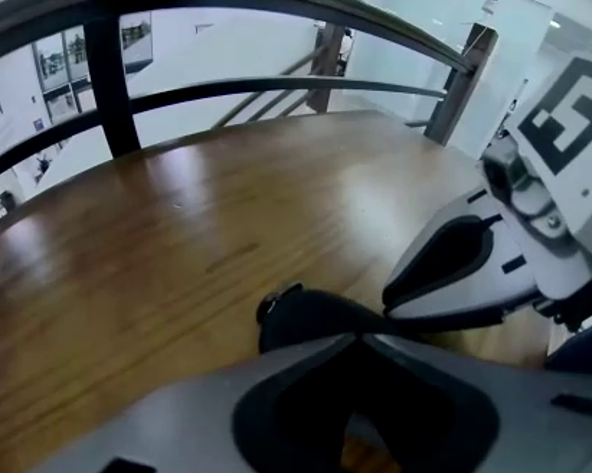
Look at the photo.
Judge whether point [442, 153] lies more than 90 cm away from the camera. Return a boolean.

False

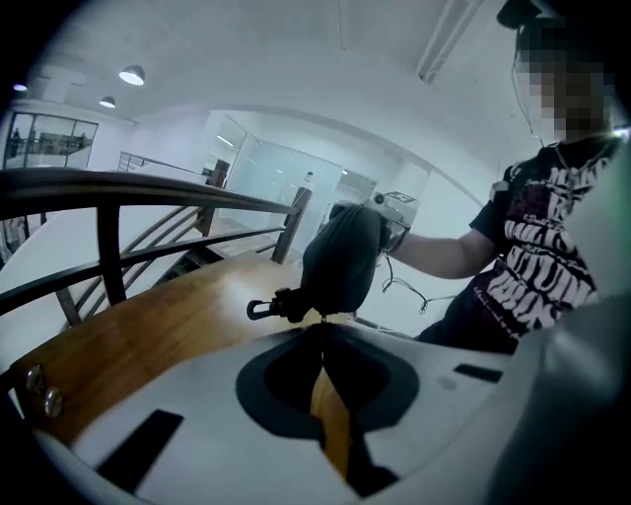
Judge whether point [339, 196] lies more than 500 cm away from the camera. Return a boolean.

False

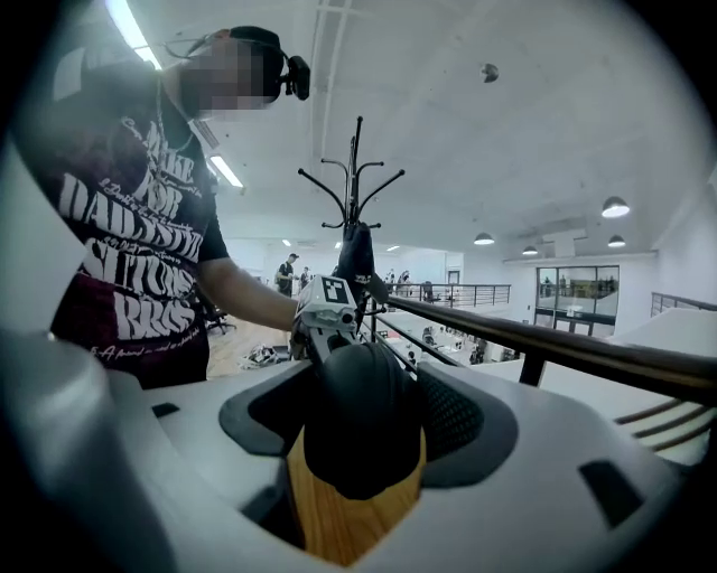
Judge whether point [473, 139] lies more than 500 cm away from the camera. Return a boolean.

False

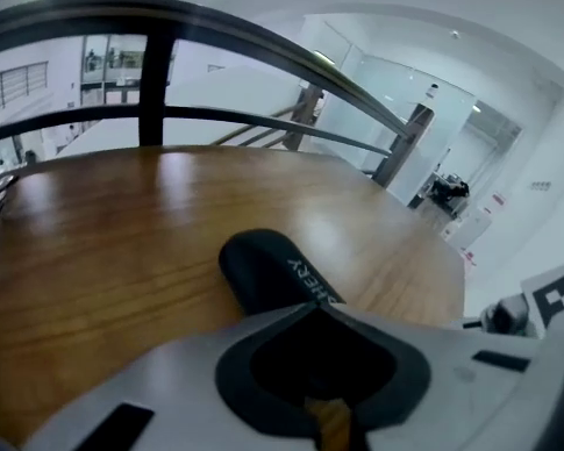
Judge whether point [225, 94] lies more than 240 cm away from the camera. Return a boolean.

False

